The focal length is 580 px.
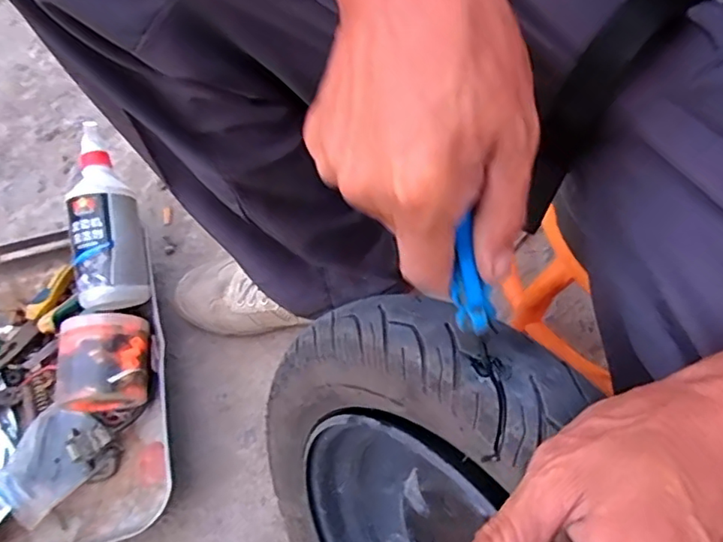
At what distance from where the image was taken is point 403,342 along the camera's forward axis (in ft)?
1.024

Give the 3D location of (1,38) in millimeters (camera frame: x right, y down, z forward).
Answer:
(-552, -358, 928)

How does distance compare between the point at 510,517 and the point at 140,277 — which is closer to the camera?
the point at 510,517

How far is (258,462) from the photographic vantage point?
60.9 cm

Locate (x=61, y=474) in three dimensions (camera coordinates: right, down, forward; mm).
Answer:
(-303, 206, 608)

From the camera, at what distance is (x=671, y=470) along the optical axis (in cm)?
19.2

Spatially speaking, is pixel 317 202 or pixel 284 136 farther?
pixel 317 202

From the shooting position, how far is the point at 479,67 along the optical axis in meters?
0.205

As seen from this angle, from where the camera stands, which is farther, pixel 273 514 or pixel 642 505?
pixel 273 514

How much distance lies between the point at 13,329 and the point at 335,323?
1.660 ft

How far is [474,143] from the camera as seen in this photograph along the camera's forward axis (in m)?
0.208

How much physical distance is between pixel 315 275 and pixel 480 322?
324mm

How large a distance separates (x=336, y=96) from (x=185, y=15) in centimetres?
13.1

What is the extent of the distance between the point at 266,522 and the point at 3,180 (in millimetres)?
586

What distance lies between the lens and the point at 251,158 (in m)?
0.407

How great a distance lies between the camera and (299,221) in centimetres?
47.6

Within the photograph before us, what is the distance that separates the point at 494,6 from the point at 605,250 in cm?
15.7

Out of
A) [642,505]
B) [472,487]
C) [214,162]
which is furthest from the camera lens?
[214,162]

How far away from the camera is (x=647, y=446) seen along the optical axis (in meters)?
0.202

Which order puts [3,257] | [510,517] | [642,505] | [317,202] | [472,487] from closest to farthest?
[642,505] → [510,517] → [472,487] → [317,202] → [3,257]

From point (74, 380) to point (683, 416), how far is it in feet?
1.894

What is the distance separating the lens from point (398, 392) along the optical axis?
319mm

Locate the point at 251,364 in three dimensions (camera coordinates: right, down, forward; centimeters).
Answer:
(-12.2, 10.5, 65.7)
